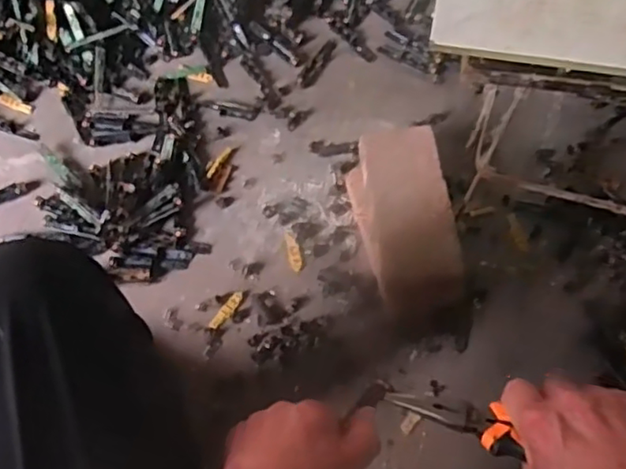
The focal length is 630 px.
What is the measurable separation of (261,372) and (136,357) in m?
0.412

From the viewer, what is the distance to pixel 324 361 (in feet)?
2.623

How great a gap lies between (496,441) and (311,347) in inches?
16.61

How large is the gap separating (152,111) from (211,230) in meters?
0.210

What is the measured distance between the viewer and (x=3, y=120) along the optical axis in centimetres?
92.3

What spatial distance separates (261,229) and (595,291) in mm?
446

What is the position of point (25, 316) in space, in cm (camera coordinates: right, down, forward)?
(-16.1, 4.6, 34.8)

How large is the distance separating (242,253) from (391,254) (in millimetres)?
208

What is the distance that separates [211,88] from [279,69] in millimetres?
107

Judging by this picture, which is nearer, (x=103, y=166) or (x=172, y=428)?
(x=172, y=428)

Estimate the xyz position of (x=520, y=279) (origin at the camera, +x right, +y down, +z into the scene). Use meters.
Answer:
(0.272, 0.059, 0.836)

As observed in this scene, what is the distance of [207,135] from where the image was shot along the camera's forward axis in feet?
3.024

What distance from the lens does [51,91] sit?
942mm

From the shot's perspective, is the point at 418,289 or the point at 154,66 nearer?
the point at 418,289

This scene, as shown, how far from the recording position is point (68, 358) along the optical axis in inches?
13.80

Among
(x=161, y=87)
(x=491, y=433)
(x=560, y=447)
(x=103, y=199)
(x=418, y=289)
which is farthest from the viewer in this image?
(x=161, y=87)

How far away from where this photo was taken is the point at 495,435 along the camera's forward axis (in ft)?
1.331

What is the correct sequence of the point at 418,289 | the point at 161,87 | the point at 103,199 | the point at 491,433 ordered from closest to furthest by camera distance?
the point at 491,433, the point at 418,289, the point at 103,199, the point at 161,87

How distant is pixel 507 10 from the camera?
18.80 inches

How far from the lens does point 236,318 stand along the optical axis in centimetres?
82.3

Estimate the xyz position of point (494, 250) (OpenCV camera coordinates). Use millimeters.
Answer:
(243, 21, 853)

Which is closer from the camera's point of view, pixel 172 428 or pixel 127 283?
pixel 172 428

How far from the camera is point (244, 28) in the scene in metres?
0.971
